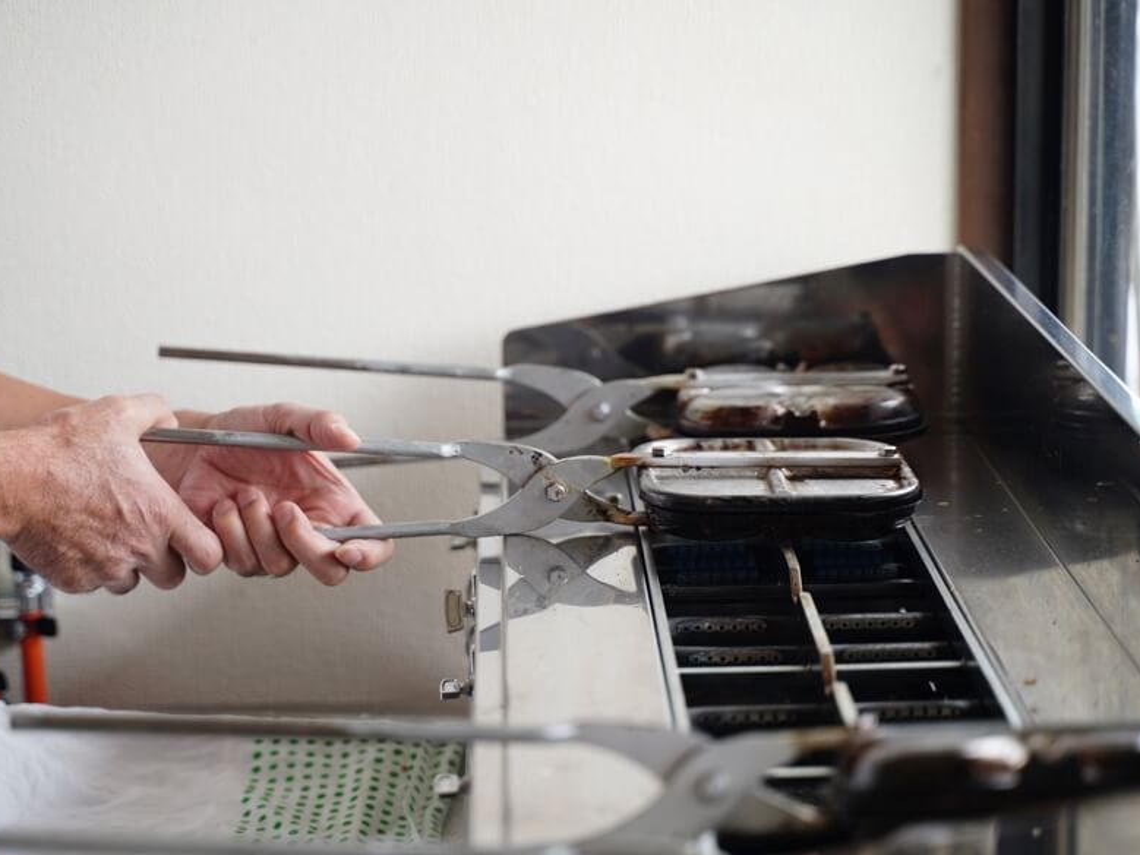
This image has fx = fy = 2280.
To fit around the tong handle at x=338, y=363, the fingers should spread 1 centimeter.
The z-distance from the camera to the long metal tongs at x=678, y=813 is 119 centimeters.
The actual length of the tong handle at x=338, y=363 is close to 27 centimeters.
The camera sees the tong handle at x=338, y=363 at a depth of 180 centimeters.
